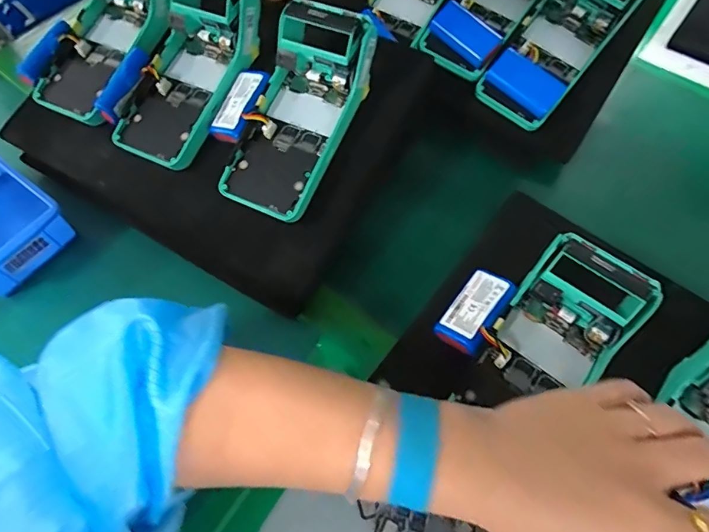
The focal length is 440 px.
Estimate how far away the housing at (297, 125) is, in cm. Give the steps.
Edge pixels: (343, 8), (263, 214)
Physical span ≈ 18.4 cm
Span in pixels = sqrt((343 - 263)^2 + (214 - 8)^2) = 221 px
Depth = focal length * physical span / span in pixels = 440 * 18.4 / 221 = 36.6 cm
